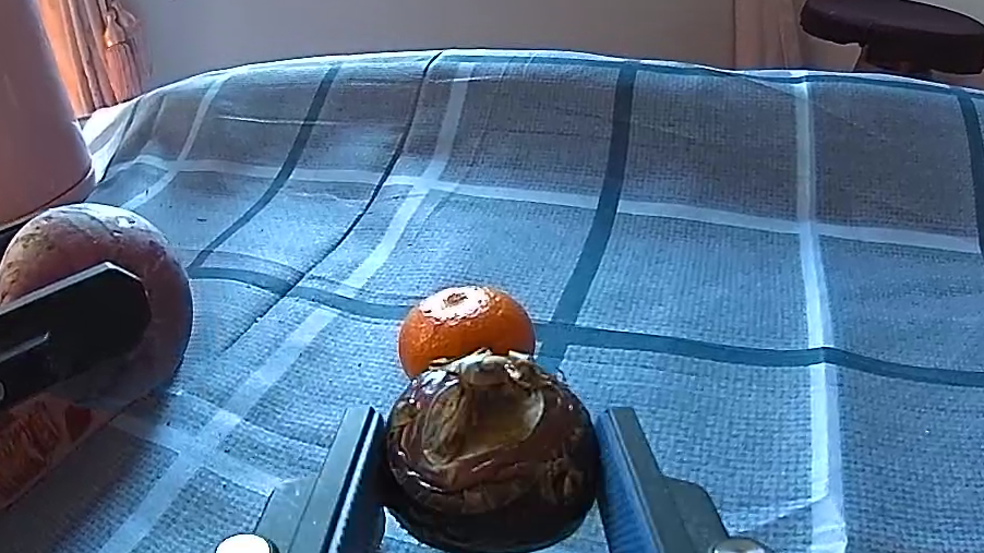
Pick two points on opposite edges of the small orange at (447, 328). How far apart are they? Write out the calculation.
True size ≈ 4.6 cm
Opposite edges: (397, 339), (526, 313)
Size in the image = √((526 - 397)² + (339 - 313)²) = 132 px
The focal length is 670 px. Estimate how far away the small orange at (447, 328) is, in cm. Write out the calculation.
Distance = focal length × true size / size in the image = 670 × 4.6 / 132 = 23.3 cm
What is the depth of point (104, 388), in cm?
13.5
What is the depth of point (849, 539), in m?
0.159
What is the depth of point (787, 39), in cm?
214.7
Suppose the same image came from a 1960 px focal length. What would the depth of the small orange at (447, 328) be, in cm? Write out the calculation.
Distance = focal length × true size / size in the image = 1960 × 4.6 / 132 = 68.3 cm
